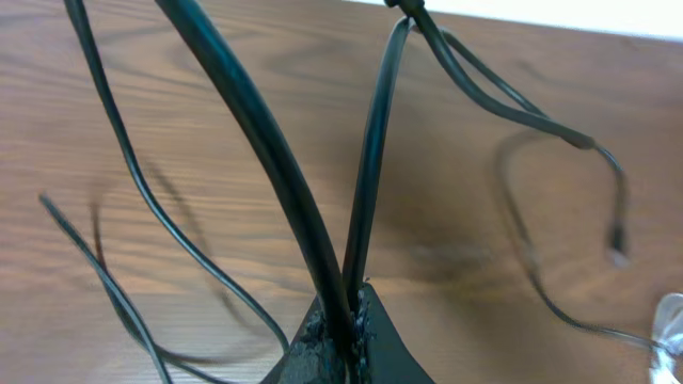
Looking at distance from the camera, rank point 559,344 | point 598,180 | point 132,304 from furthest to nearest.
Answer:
point 598,180
point 559,344
point 132,304

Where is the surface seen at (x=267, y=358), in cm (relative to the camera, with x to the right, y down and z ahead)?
(-6.1, 14.5, 29.6)

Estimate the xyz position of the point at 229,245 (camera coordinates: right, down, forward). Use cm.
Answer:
(-10.0, 5.1, 32.0)

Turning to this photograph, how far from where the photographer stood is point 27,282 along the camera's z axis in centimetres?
29.1

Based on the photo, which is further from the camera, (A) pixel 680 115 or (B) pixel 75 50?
(A) pixel 680 115

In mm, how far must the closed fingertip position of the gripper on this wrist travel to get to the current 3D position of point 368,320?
22

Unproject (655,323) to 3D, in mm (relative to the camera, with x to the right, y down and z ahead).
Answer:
(320, 135, 347)

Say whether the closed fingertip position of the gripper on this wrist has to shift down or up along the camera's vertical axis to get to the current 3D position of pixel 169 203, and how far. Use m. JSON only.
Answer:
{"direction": "up", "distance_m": 0.023}

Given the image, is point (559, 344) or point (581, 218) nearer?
point (559, 344)

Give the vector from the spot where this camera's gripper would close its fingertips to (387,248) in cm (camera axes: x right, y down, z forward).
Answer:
(4.8, 2.1, 24.3)

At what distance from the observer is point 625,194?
1.280ft

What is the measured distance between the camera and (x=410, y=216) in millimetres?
350

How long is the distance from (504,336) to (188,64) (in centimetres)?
42.2

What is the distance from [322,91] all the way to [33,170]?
0.29 m

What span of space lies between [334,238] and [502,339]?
0.18 meters

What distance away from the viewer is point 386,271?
1.085 ft

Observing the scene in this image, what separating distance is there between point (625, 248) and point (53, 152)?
59.1 centimetres

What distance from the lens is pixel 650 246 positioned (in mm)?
374

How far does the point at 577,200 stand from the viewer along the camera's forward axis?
0.38m

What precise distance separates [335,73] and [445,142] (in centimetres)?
14.5

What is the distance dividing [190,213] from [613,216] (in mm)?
447

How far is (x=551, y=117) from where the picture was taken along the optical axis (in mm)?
409

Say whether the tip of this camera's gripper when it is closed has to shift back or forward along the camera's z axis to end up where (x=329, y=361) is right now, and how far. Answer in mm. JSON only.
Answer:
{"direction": "back", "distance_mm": 31}

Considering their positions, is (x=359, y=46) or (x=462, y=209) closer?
(x=462, y=209)

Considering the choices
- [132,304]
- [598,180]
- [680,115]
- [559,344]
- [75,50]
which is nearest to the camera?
[132,304]

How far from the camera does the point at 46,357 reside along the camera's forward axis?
0.28m

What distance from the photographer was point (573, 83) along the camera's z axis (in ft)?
1.41
